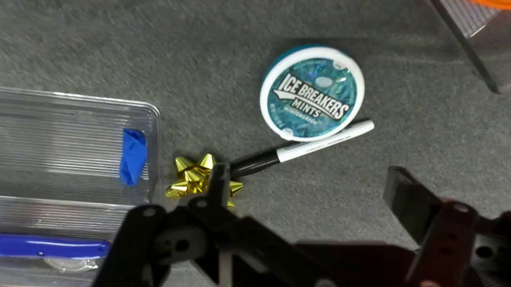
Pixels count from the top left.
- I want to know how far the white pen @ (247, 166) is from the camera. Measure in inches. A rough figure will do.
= 11
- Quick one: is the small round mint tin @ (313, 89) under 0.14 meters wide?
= yes
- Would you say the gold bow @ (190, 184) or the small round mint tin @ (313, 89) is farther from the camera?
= gold bow
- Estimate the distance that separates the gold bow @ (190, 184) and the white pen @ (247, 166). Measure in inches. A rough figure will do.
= 2
